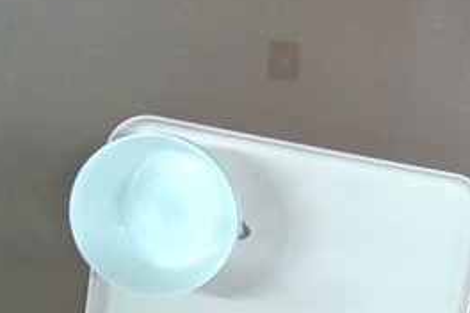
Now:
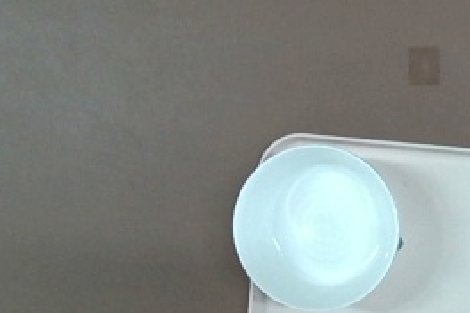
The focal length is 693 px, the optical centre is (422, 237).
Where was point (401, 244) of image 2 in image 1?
[246, 234]
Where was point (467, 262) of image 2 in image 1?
[311, 256]
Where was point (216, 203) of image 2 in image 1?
[60, 174]
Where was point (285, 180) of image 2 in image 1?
[130, 162]
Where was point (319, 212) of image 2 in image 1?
[165, 196]
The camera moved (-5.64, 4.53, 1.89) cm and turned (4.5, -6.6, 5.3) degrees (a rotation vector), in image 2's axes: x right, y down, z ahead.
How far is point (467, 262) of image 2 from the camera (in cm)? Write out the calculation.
In image 1: (311, 256)
Lens distortion: small
Corrected for the turn = (311, 256) rotated by (-4.5, 6.6, -5.3) degrees = (396, 317)
Shift in x = 396 - 467 = -71 px
Pixels from centre = 396 - 422 = -26 px
Depth = (focal length * move right - pixels from centre * move ahead) / shift = (693 * (-5.64) - (-26) * 1.89) / (-71) = (-3908.52 - (-49.14)) / (-71) = -3859.38 / (-71) = 54.4 cm
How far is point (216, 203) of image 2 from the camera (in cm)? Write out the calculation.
In image 1: (60, 174)
Lens distortion: small
Corrected for the turn = (60, 174) rotated by (-4.5, 6.6, -5.3) degrees = (155, 259)
Shift in x = 155 - 216 = -61 px
Pixels from centre = 155 - 422 = -267 px
Depth = (focal length * move right - pixels from centre * move ahead) / shift = (693 * (-5.64) - (-267) * 1.89) / (-61) = (-3908.52 - (-504.63)) / (-61) = -3403.89 / (-61) = 55.8 cm
